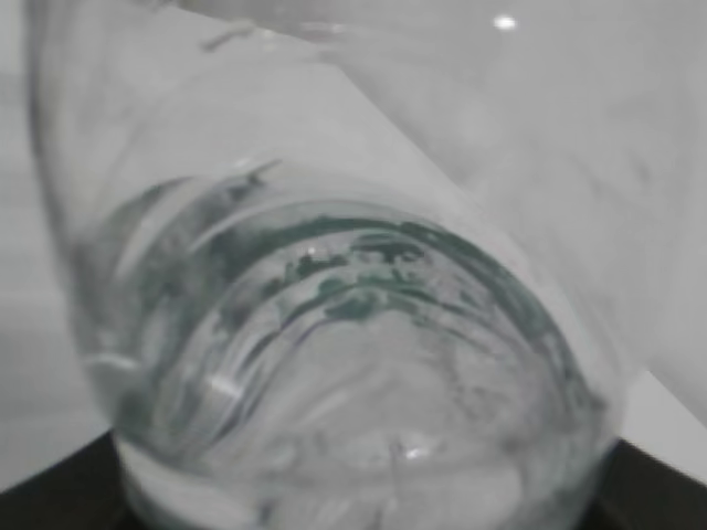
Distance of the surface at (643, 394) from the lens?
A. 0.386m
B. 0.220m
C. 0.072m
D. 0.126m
A. 0.386m

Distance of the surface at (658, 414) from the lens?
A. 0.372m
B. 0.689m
A. 0.372m

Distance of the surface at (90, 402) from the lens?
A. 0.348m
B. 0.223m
B. 0.223m

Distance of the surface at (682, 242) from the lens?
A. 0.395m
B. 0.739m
A. 0.395m

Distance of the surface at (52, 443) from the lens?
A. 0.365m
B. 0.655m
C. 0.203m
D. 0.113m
C. 0.203m

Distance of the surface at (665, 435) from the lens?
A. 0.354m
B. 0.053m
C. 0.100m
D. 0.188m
A. 0.354m

